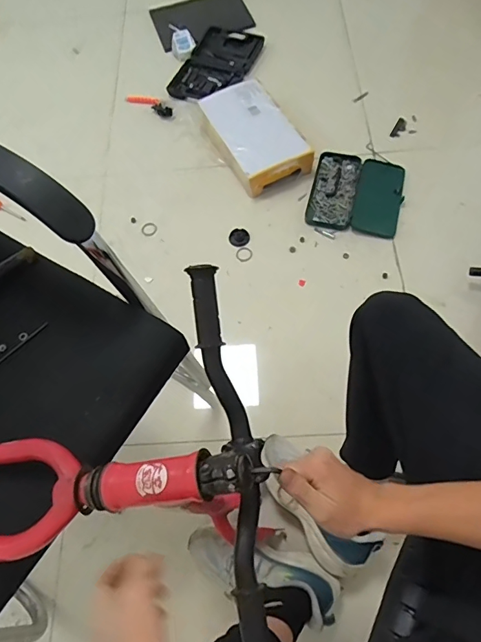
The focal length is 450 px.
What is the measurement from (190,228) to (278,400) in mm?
538

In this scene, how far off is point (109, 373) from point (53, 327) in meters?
0.11

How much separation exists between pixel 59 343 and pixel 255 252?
68.6cm

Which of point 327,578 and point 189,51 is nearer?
point 327,578

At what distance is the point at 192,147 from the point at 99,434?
3.407 ft

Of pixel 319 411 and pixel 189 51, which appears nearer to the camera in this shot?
pixel 319 411

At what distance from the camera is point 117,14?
1628 millimetres

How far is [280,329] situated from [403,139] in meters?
0.71

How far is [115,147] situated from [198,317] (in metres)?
1.11

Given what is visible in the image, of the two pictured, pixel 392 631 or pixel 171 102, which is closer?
pixel 392 631

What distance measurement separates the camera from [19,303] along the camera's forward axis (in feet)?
2.08

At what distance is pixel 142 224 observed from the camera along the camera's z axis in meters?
1.25

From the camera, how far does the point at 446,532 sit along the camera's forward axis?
1.359 feet

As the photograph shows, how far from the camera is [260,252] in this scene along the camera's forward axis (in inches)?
46.75

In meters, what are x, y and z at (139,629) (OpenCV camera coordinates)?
(-0.073, 0.225, 0.325)

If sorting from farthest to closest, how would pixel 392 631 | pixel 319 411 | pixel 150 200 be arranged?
pixel 150 200 → pixel 319 411 → pixel 392 631

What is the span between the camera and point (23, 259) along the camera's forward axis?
642 millimetres

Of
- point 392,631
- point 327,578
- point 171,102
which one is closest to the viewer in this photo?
point 392,631

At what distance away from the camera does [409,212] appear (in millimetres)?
1219

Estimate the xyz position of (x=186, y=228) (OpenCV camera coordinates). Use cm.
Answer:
(-14.8, -25.3, 122.6)

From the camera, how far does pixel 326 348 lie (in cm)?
106.6

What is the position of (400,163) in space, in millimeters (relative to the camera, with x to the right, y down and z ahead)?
(465, -457, 1295)

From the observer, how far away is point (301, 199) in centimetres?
123.7
